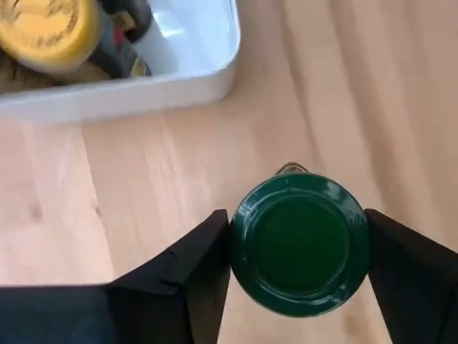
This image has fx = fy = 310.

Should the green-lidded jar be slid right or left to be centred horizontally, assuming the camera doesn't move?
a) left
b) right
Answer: a
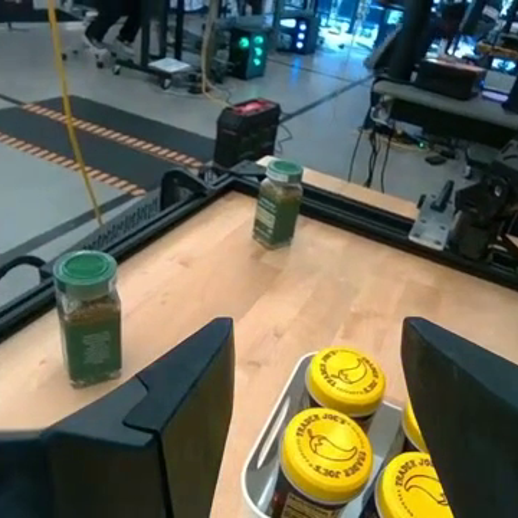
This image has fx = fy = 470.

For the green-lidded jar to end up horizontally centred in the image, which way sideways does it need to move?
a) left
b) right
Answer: b
